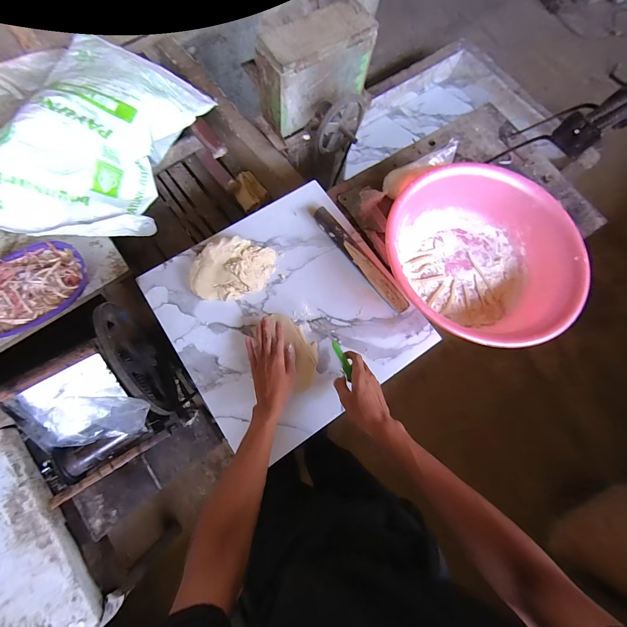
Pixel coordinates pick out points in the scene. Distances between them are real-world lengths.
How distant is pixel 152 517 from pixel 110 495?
27.87 inches

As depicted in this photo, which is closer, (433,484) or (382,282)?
(433,484)

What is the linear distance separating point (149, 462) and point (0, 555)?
36.7 cm

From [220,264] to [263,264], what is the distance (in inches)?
3.77

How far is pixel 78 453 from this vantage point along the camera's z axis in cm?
54.2

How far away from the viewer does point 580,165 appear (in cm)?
184.4

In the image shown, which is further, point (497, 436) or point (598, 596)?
point (497, 436)

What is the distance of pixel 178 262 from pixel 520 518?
2.178m

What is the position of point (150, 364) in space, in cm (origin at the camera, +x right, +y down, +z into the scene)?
(-34.5, 10.8, 63.0)

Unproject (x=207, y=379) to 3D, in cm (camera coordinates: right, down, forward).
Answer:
(-21.9, 13.6, 62.1)

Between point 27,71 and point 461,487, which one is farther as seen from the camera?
point 27,71

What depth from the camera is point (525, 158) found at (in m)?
0.893

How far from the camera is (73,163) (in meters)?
0.820

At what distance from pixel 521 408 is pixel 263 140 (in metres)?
1.930

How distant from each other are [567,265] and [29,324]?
4.353ft

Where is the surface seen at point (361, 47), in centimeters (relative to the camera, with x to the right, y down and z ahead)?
(14.3, -81.0, 91.3)

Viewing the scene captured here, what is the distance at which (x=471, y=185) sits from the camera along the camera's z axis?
73.8 centimetres

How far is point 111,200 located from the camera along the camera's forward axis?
2.882 feet

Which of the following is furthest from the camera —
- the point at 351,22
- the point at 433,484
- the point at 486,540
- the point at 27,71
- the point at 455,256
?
the point at 27,71

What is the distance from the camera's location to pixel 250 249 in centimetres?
67.4

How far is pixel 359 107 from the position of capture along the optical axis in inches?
39.56

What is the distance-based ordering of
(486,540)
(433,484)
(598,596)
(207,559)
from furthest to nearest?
(598,596) > (433,484) > (486,540) > (207,559)

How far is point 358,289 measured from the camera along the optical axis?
0.705m
